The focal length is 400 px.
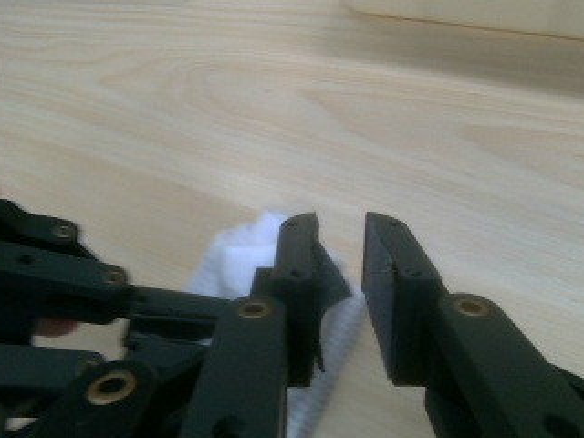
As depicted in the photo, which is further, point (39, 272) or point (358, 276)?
point (358, 276)

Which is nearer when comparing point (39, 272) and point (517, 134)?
point (39, 272)

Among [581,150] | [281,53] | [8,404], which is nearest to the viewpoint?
[8,404]

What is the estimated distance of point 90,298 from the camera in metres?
0.125

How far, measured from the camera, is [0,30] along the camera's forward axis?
0.330 meters

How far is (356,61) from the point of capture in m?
0.202

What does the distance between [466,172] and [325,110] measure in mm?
75

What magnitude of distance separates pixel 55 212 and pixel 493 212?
0.243 m

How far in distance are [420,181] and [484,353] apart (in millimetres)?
128

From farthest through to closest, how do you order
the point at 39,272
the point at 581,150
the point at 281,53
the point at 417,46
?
the point at 281,53 > the point at 417,46 > the point at 581,150 > the point at 39,272

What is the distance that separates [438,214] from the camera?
166 mm

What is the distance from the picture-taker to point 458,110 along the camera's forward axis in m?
0.176

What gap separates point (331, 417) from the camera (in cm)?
15.8

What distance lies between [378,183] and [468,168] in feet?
0.126

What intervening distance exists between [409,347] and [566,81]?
0.155 meters

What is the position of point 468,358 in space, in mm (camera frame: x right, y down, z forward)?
(24, 19, 54)

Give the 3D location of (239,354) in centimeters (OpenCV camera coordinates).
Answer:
(-0.7, 1.9, 5.6)

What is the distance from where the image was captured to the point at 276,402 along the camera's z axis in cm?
4.7

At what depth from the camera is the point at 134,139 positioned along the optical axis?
24.1 centimetres

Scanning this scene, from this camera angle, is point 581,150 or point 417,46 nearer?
point 581,150

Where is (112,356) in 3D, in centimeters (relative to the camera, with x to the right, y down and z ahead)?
(-9.0, 6.9, 20.1)

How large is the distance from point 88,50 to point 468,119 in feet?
0.847

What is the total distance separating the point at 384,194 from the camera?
0.582 ft
